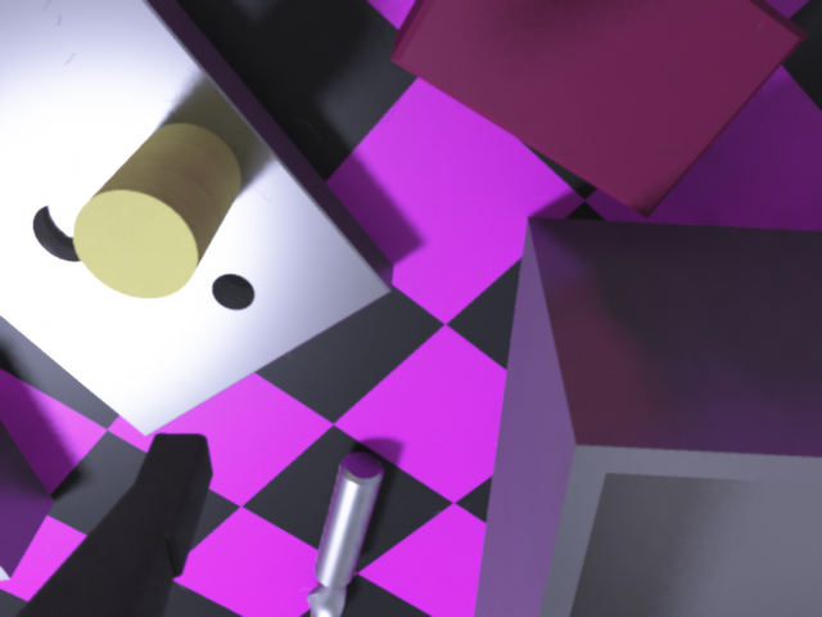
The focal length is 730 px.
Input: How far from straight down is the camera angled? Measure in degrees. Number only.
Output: 33
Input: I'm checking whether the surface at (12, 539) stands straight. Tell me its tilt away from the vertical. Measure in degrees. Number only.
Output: 0
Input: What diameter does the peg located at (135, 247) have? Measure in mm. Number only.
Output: 22
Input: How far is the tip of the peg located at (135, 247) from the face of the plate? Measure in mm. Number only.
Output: 33
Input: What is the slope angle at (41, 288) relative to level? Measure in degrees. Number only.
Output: 0
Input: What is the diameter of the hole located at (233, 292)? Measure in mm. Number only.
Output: 10
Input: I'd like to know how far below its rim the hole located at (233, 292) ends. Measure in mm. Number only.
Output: 10
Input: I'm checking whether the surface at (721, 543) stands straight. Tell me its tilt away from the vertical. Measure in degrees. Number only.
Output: 90
